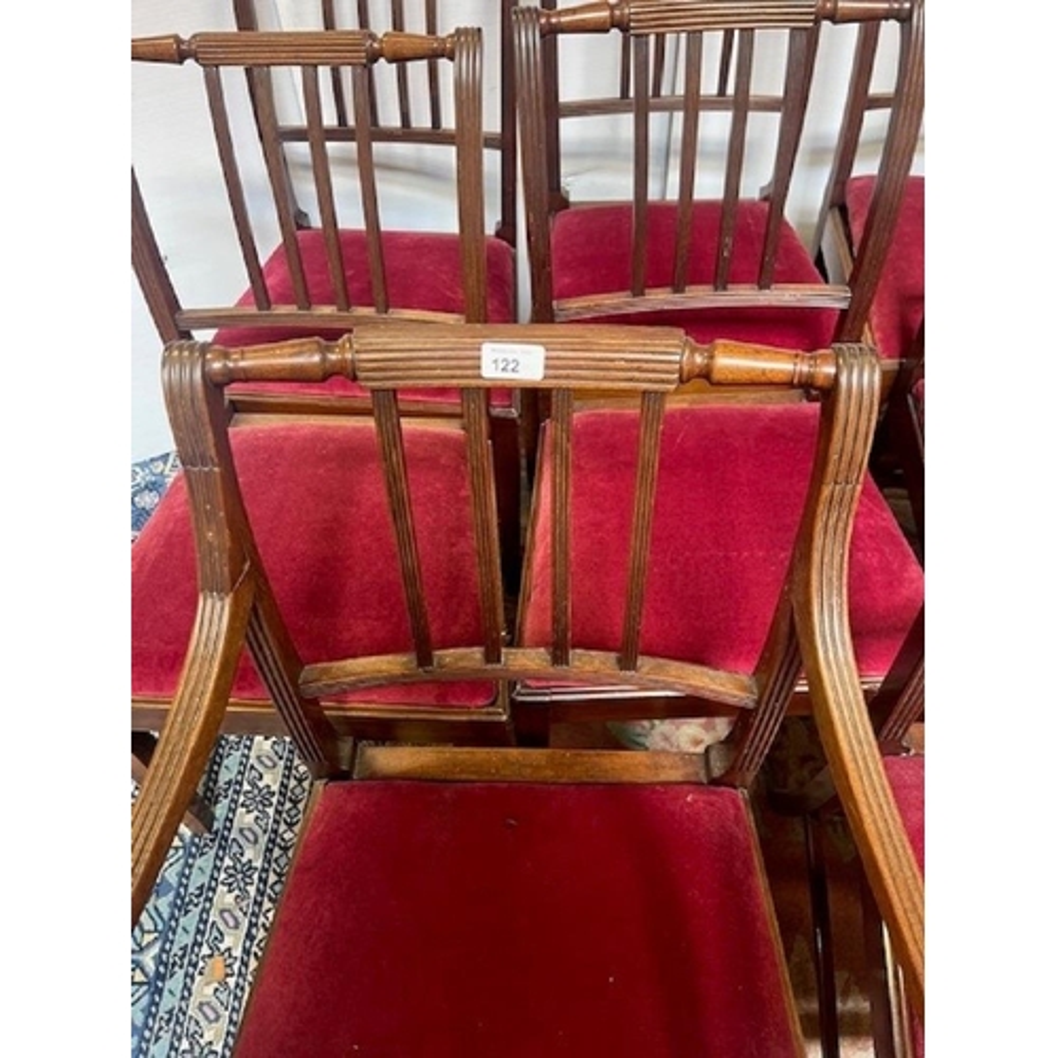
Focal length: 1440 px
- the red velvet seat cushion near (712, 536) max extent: 1.4 ft
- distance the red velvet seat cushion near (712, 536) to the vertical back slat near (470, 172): 1.5 ft
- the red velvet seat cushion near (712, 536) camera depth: 5.2 ft
